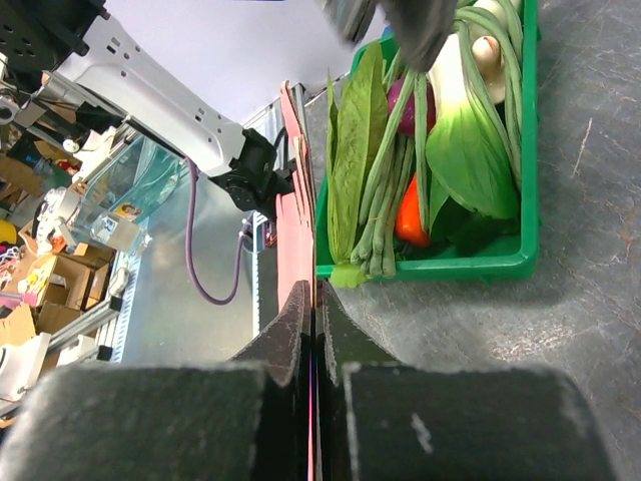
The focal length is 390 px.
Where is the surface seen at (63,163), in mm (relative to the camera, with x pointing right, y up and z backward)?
(-2715, 821, -4124)

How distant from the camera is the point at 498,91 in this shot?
0.425 meters

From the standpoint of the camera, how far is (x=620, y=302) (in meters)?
0.308

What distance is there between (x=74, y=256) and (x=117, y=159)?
6.109ft

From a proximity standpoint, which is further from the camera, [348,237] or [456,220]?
[348,237]

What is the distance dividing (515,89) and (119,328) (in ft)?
2.575

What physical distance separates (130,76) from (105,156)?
986mm

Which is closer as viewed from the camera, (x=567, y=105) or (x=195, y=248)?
(x=567, y=105)

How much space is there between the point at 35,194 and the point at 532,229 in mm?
5639

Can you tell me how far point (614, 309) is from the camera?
308 millimetres

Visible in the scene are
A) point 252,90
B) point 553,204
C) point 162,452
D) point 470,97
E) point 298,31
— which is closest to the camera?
point 162,452

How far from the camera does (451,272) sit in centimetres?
34.9

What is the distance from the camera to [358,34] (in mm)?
105

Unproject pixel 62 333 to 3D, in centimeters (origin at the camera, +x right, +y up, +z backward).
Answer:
(-57.4, -20.6, -86.8)

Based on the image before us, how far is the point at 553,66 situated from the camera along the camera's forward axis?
1.444 ft

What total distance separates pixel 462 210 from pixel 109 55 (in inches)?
14.41

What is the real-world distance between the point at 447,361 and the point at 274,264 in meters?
0.292

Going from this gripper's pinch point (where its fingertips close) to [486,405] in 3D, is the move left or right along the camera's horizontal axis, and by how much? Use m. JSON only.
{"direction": "right", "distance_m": 0.016}

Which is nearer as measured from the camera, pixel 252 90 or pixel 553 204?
pixel 553 204

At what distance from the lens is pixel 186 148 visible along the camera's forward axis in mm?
463

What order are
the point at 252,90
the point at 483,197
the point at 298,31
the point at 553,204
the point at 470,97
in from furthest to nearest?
1. the point at 252,90
2. the point at 298,31
3. the point at 470,97
4. the point at 553,204
5. the point at 483,197

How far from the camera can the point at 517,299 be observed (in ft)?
1.168

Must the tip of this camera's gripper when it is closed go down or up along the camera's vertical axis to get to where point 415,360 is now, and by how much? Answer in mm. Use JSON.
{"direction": "down", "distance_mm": 100}

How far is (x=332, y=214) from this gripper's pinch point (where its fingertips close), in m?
0.315

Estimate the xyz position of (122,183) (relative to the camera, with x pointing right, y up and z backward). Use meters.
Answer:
(-0.532, 0.155, -1.056)

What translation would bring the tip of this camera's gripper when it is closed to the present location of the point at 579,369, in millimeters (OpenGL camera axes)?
(208, -83, -156)

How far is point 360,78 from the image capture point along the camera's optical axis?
46.7cm
